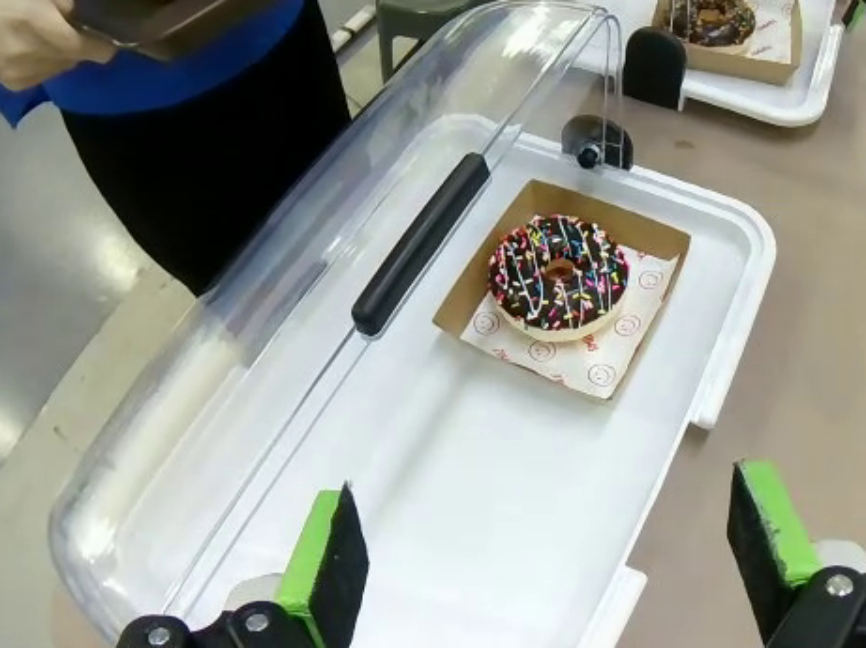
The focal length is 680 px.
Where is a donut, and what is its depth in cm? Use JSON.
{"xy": [556, 273], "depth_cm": 44.7}
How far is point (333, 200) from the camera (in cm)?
32.1
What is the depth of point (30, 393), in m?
1.47
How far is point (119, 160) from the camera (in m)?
0.65
